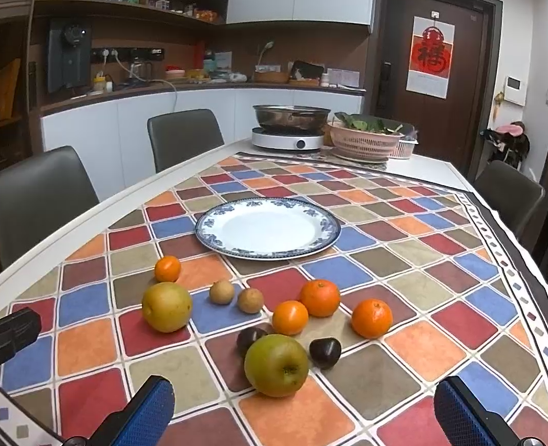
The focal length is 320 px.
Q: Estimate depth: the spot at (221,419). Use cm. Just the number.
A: 20.0
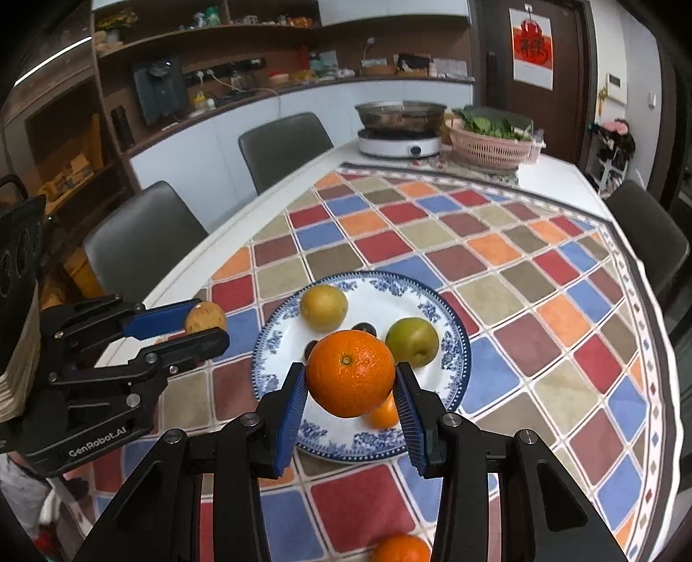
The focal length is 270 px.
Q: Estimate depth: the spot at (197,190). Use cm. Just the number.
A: 87.0
